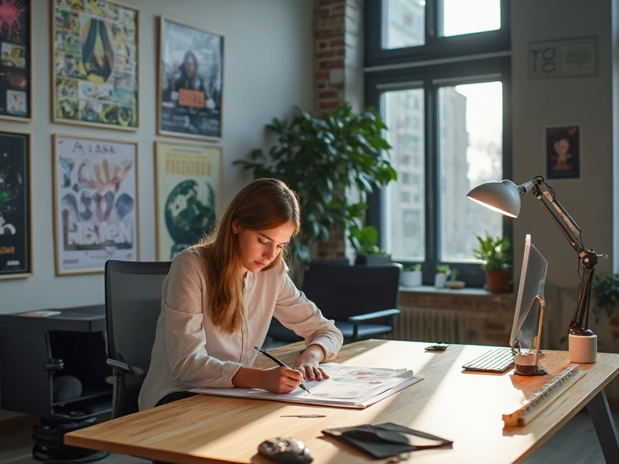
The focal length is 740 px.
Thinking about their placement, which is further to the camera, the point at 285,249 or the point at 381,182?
the point at 381,182

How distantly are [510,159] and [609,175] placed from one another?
0.77 meters

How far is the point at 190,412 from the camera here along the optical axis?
1.62 meters

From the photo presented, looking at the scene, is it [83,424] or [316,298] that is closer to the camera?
[83,424]

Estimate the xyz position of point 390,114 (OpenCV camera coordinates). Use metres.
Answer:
(0.61, -0.88, 5.51)

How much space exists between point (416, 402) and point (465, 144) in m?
3.71

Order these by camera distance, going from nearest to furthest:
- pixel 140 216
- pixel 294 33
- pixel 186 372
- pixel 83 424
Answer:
1. pixel 186 372
2. pixel 83 424
3. pixel 140 216
4. pixel 294 33

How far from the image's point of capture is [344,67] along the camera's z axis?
5312 mm

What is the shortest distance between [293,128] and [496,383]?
341 centimetres

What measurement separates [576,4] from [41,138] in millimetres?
3162

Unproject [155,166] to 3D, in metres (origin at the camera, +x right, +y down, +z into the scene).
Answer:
(-0.90, -0.38, 4.33)

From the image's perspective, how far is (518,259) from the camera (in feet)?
15.0

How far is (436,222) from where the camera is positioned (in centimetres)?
527

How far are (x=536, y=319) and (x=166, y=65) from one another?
9.65ft

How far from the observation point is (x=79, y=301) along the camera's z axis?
3.99 m

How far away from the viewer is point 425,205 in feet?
17.4

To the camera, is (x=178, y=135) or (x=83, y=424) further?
(x=178, y=135)

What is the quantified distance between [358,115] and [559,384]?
10.5ft

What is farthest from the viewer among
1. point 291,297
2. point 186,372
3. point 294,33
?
point 294,33

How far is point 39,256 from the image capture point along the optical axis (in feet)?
12.4

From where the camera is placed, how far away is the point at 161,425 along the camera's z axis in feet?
4.94

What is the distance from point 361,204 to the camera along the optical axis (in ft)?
16.2

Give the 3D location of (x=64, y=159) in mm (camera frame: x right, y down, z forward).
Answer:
(-1277, -378, 3864)
